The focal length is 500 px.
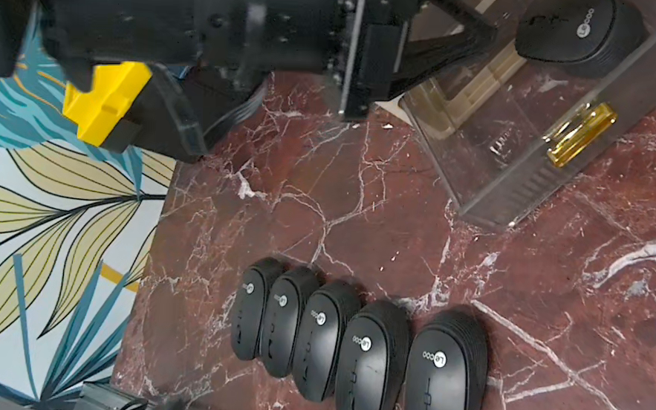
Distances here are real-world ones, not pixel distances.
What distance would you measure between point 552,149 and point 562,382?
14.4 centimetres

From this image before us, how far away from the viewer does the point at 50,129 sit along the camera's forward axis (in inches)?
33.17

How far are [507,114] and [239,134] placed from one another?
1.433 ft

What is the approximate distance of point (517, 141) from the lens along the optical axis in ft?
1.28

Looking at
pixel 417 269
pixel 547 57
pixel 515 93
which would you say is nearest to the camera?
pixel 547 57

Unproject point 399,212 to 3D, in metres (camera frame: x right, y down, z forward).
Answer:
(0.070, 0.004, 0.472)

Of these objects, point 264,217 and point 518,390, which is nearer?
point 518,390

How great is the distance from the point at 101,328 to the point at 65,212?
177 millimetres

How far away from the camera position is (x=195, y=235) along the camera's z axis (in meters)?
0.75

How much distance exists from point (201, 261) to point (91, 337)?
0.27 m

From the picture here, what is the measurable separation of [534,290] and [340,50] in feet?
0.74

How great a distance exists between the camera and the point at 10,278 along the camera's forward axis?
0.81 metres

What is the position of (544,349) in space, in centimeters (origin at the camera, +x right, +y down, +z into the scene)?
(15.0, 9.2, 33.4)

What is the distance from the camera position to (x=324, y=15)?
220mm

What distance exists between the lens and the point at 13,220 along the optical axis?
2.681ft

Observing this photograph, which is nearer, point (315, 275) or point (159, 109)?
point (315, 275)

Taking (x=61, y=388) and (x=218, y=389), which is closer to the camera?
(x=218, y=389)

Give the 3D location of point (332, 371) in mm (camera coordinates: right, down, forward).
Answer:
(9, 131, 459)

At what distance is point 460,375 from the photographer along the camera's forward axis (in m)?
0.35

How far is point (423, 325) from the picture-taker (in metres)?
0.39

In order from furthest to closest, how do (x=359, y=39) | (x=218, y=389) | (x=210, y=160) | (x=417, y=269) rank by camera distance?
1. (x=210, y=160)
2. (x=218, y=389)
3. (x=417, y=269)
4. (x=359, y=39)

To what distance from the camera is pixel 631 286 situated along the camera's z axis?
0.977 feet

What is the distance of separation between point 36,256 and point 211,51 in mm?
720
